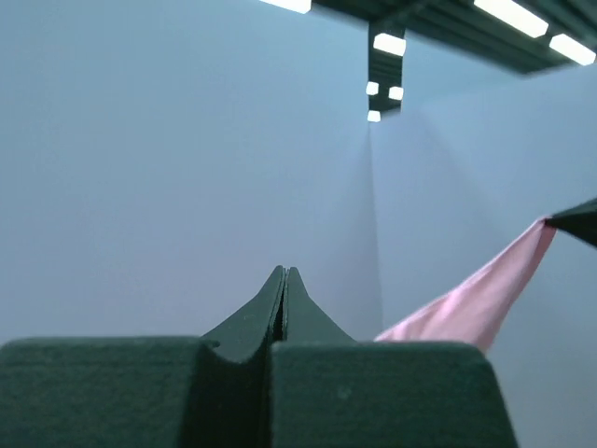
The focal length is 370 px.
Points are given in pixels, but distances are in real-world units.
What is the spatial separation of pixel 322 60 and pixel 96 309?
0.830 metres

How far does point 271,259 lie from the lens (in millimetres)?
940

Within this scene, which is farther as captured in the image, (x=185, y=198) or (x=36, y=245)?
(x=185, y=198)

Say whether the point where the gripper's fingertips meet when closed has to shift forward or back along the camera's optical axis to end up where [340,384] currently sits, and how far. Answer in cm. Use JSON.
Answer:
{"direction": "back", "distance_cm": 11.8}

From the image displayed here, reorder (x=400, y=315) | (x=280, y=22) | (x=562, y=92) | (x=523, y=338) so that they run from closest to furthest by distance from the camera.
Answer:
1. (x=562, y=92)
2. (x=523, y=338)
3. (x=280, y=22)
4. (x=400, y=315)

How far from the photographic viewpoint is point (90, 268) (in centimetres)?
69.6

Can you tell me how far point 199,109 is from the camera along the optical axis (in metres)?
0.809

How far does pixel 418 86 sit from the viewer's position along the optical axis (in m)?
1.156

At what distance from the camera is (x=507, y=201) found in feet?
2.852

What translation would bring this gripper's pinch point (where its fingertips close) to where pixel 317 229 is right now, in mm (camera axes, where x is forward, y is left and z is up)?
(876, -52, 17)

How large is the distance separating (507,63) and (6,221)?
437.8cm

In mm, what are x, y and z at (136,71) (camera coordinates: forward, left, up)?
(729, 332, 318)

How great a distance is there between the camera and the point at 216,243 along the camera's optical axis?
84.7cm

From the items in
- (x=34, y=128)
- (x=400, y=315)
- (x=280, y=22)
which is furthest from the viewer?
(x=400, y=315)

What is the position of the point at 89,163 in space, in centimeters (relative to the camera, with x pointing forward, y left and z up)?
(68.8, 40.3, 12.4)

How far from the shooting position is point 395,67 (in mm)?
3390

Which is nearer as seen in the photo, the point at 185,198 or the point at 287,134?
the point at 185,198

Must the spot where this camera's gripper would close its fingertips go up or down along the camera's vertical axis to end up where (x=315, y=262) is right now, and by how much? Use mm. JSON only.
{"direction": "down", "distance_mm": 78}

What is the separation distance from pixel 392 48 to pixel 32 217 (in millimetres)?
3190

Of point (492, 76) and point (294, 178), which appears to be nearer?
point (294, 178)

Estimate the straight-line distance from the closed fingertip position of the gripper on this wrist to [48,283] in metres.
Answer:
0.687

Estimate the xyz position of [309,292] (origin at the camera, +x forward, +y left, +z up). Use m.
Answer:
(1.019, -0.022, -0.176)

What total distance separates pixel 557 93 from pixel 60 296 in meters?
1.092

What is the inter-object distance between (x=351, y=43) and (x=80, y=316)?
0.986m

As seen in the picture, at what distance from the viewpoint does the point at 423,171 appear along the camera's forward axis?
1028 mm

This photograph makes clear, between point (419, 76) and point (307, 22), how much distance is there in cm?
41.0

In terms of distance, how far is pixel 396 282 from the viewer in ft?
3.705
